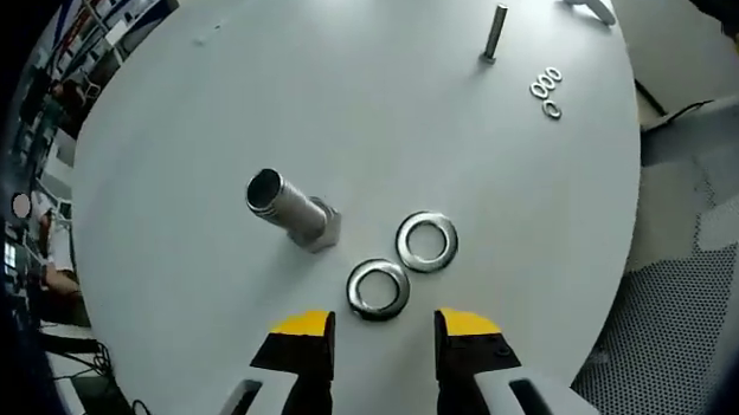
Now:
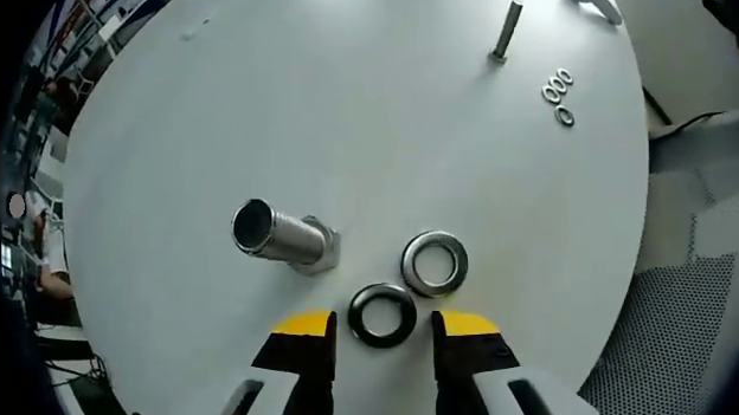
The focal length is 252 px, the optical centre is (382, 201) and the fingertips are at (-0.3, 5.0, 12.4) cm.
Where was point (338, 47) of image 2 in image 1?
[341, 51]
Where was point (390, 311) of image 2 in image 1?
[386, 285]
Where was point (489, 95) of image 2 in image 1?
[479, 92]
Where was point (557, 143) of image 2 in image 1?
[546, 136]
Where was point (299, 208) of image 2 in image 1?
[304, 193]
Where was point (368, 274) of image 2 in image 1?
[366, 251]
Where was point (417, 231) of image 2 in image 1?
[410, 211]
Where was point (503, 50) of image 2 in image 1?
[492, 51]
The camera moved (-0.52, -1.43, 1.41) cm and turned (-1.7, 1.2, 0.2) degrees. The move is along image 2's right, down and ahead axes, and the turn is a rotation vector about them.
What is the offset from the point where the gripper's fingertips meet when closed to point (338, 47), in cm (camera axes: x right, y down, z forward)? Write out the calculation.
Match in image 1: (341, 51)
Lens distortion: too large to triangulate
Depth by eye ≈ 18.3 cm
Right of the camera ≈ -3.8 cm
Down from the camera ≈ -13.1 cm
From the fingertips = (right, down, depth) − fingertips = (-3.8, -13.1, 18.3) − (-0.3, 5.0, 12.4) = (-3.5, -18.1, 5.9) cm
Between the fingers? no
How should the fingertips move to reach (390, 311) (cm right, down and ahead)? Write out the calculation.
Match in image 1: (386, 285)
Lens distortion: too large to triangulate
Depth by eye ≈ 12.4 cm
Right of the camera ≈ 0.4 cm
Down from the camera ≈ 5.8 cm
From the fingertips = (right, down, depth) − fingertips = (0.4, 5.8, 12.4) − (-0.3, 5.0, 12.4) = (0.7, 0.8, 0.0) cm
Between the fingers? yes
